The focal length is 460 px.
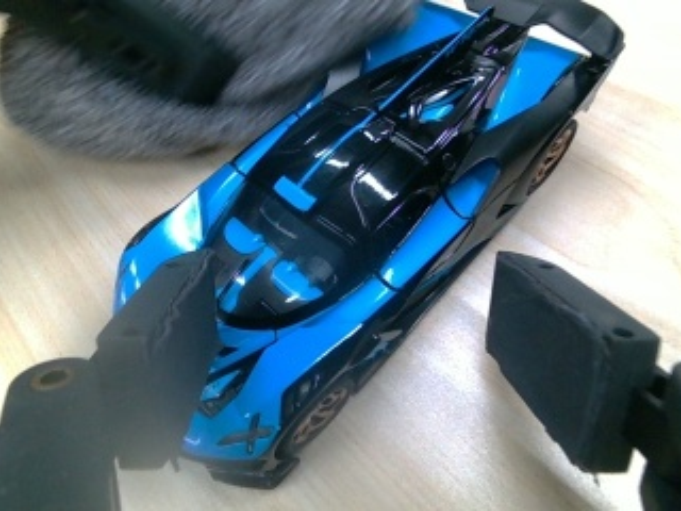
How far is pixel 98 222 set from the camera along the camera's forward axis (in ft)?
0.51

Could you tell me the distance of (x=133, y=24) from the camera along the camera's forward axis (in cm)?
12.1

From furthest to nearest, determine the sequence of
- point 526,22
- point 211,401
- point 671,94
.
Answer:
1. point 671,94
2. point 526,22
3. point 211,401

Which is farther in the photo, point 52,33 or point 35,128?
point 35,128

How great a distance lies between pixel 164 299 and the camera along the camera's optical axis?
0.07m

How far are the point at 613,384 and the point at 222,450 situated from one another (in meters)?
0.06

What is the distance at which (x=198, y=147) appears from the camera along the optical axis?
156mm

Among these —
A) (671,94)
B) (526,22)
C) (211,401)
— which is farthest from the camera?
(671,94)

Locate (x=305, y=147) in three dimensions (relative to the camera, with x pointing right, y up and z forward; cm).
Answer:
(-0.7, 2.2, 9.3)

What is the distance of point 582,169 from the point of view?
0.443 ft

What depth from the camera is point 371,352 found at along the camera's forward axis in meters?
0.09

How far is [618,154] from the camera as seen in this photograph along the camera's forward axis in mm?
135

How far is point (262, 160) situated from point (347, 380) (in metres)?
0.05

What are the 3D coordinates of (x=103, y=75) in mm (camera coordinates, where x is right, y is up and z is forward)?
(-70, 53, 132)

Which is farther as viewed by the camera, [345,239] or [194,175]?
[194,175]

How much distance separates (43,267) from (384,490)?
0.427 feet

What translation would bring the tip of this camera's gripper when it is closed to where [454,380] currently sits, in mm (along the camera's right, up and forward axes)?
(25, -24, 1)

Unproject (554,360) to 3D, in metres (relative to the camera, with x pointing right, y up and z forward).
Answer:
(0.034, -0.017, 0.075)

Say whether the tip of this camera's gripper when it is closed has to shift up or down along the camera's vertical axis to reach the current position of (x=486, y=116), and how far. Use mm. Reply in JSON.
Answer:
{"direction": "up", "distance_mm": 39}

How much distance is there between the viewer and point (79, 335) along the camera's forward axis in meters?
0.14

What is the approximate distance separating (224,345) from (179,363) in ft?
0.05

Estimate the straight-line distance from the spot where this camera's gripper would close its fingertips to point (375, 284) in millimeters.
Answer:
28

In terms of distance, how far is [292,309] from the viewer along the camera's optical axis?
0.08m

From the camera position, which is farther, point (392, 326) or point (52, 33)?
point (52, 33)

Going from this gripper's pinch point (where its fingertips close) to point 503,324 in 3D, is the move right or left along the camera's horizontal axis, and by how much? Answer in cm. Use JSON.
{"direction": "right", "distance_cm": 2.9}

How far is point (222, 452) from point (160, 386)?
0.077ft

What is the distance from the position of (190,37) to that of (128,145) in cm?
4.4
